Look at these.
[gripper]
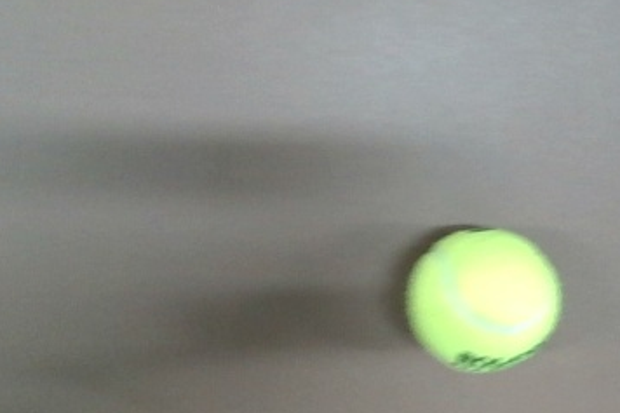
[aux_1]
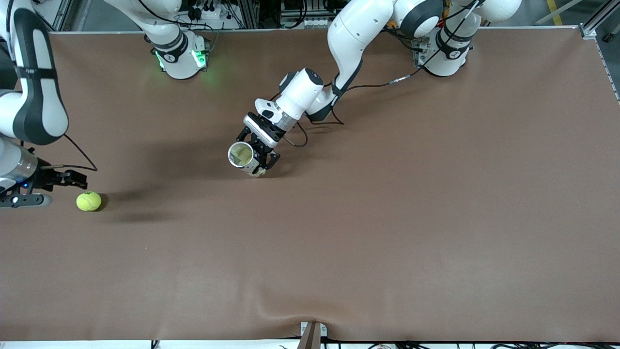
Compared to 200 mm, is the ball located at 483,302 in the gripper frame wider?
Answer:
nope
